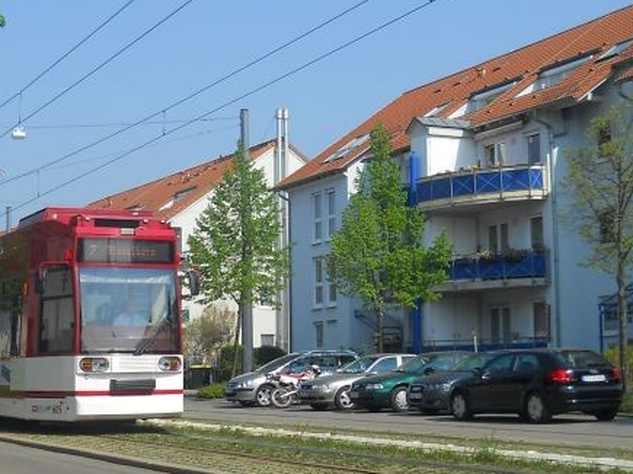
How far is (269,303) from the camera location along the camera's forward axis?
4658 cm

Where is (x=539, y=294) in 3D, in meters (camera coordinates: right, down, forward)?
(7.99, 2.09, 41.62)

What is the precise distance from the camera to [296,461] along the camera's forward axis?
48.4 ft

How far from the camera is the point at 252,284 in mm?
44084

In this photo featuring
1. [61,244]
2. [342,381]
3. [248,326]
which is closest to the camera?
[61,244]

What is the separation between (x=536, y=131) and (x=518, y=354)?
18.4m

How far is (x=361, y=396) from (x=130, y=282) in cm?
1398

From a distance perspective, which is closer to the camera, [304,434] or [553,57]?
[304,434]

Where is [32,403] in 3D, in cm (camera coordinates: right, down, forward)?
(-493, 289, 1949)

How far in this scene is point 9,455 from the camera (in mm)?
17079

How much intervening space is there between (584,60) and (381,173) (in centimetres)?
837

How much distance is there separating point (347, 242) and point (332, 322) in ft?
37.5

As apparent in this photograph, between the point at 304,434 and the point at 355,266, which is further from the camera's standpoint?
the point at 355,266

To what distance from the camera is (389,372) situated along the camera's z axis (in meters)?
32.1

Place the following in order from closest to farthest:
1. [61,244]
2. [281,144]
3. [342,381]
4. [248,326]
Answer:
[61,244], [342,381], [248,326], [281,144]

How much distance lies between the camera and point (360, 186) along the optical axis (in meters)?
44.0

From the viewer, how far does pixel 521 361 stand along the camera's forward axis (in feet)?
81.4

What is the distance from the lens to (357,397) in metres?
32.3

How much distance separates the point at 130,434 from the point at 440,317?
26123 millimetres

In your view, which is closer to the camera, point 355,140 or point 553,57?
point 553,57

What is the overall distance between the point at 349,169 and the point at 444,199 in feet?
28.4

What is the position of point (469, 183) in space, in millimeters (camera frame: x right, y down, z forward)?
(5574, -1925, 42417)

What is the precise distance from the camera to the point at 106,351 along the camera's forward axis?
18.9 metres
